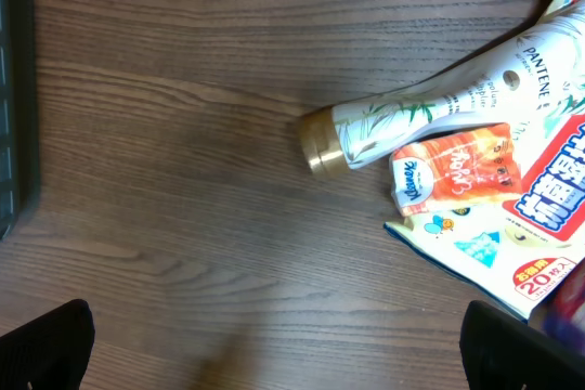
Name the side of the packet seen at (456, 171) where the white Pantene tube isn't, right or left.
Left.

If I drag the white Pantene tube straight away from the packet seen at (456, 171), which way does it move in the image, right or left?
Right.

